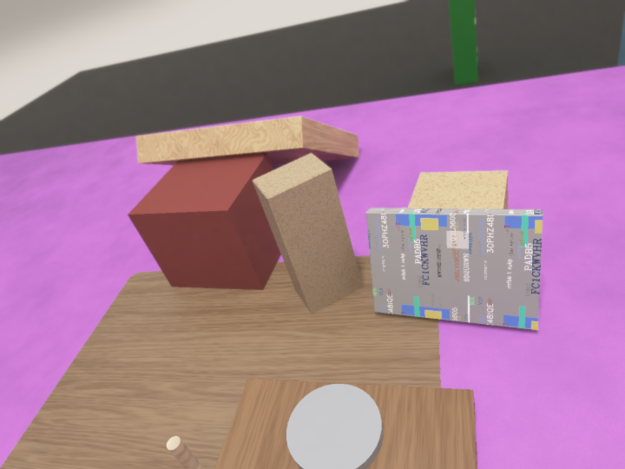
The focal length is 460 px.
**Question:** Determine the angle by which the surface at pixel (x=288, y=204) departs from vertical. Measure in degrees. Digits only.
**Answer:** 0

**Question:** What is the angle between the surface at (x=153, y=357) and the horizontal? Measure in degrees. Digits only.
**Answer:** 0

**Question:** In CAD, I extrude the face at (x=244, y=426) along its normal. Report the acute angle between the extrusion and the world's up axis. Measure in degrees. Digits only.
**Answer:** 0

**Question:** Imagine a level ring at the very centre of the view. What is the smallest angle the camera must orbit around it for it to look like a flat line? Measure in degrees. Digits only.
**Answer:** 36

